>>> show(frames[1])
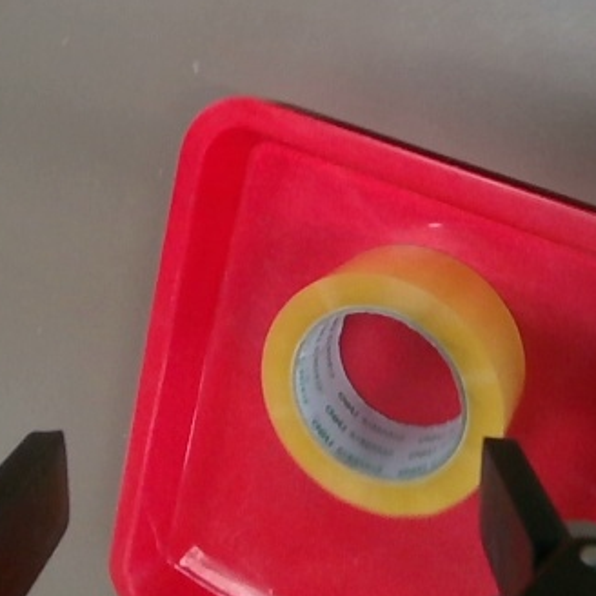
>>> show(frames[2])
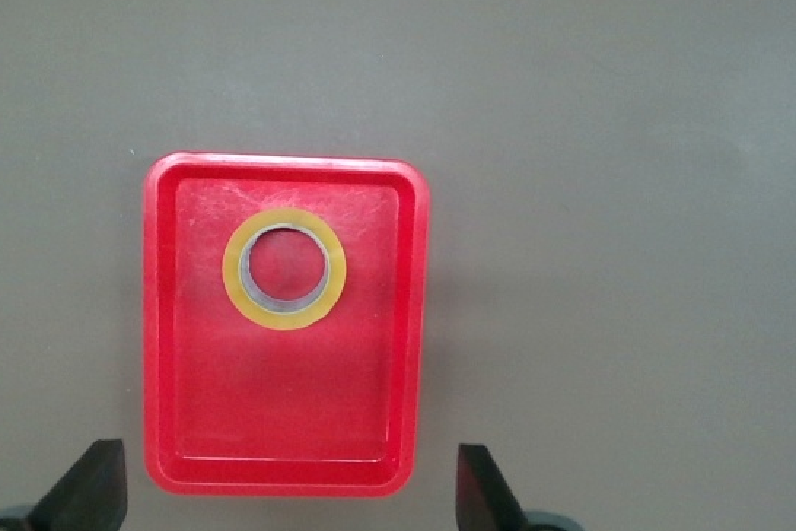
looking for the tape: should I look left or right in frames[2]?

left

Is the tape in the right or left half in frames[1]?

right

